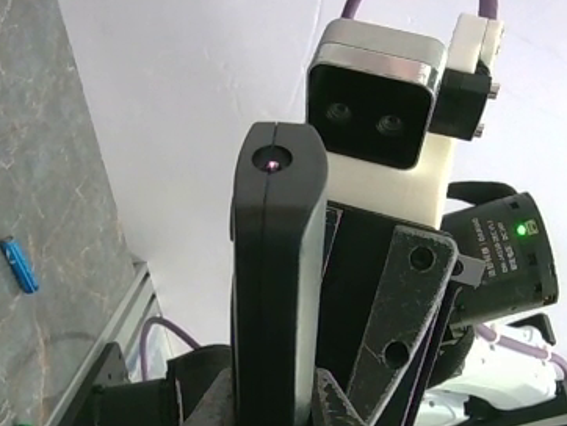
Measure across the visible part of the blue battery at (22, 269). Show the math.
True size ≈ 4.2 cm
Endpoints: (7, 238), (33, 292)
Size in pixels = √((33 − 7)² + (292 − 238)²) = 60 px
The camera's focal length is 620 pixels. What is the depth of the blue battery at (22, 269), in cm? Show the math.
Depth = focal length × true size / size in pixels = 620 × 4.2 / 60 = 43.4 cm
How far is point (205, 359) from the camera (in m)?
0.470
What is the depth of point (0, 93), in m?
0.452
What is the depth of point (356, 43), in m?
0.196
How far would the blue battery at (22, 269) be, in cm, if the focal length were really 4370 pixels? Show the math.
Depth = focal length × true size / size in pixels = 4370 × 4.2 / 60 = 305.9 cm
